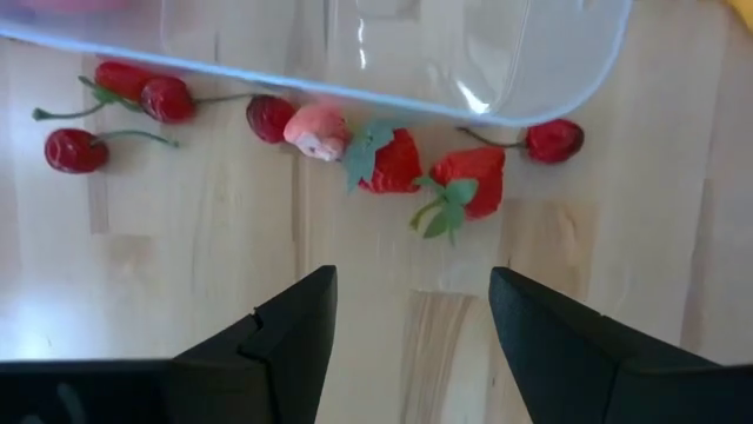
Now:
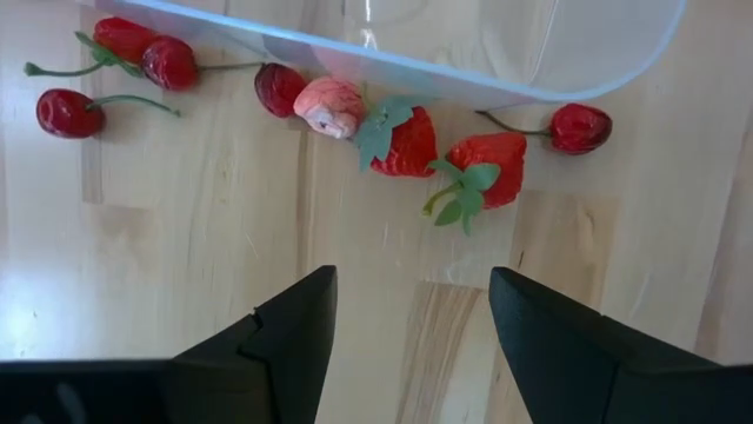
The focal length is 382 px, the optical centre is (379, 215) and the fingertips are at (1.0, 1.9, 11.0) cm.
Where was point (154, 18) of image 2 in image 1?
[151, 65]
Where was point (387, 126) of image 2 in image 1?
[372, 148]
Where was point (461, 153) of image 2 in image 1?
[443, 170]
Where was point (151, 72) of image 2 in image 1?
[149, 108]
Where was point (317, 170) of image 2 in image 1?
[309, 191]
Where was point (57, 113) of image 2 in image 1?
[64, 151]
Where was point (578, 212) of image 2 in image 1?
[559, 217]
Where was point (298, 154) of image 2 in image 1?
[291, 177]
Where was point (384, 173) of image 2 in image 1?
[371, 192]
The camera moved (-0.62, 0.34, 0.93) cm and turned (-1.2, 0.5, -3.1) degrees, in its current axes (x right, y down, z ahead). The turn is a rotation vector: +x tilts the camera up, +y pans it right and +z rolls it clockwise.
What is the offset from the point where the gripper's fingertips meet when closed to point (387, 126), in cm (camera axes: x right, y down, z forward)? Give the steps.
Same point in image 1: (372, 148)
Lens distortion: small
With the camera's turn undone = (372, 148) rotated by (1.2, -0.5, 3.1) degrees = (372, 139)
Disparity in x = 372 - 387 = -15 px
Pixels from centre = 372 - 379 = -7 px
Depth = (focal length * move right - pixels from centre * move ahead) / disparity = (382 * (-0.62) - (-7) * 0.93) / (-15) = (-236.84 - (-6.51)) / (-15) = -230.33 / (-15) = 15.4 cm
Right of the camera = (x - centre x) * depth / focal length = (387 - 379) * 15.4 / 382 = 0.3 cm
Down from the camera = (y - centre y) * depth / focal length = (126 - 215) * 15.4 / 382 = -3.6 cm
From the fingertips = (right, down, depth) - fingertips = (0.3, -3.6, 15.4) - (1.0, 1.9, 11.0) = (-0.7, -5.5, 4.4) cm
Would the fingertips close on that exact spot? no
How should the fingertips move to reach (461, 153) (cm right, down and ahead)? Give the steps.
Same point in image 1: (443, 170)
Lens distortion: small
With the camera's turn undone = (443, 170) rotated by (1.2, -0.5, 3.1) degrees = (442, 165)
Disparity in x = 442 - 461 = -19 px
Pixels from centre = 442 - 379 = 63 px
Depth = (focal length * move right - pixels from centre * move ahead) / disparity = (382 * (-0.62) - 63 * 0.93) / (-19) = (-236.84 - 58.59) / (-19) = -295.43 / (-19) = 15.5 cm
Right of the camera = (x - centre x) * depth / focal length = (461 - 379) * 15.5 / 382 = 3.3 cm
Down from the camera = (y - centre y) * depth / focal length = (153 - 215) * 15.5 / 382 = -2.5 cm
From the fingertips = (right, down, depth) - fingertips = (3.3, -2.5, 15.5) - (1.0, 1.9, 11.0) = (2.3, -4.4, 4.5) cm
Would the fingertips close on that exact spot? no
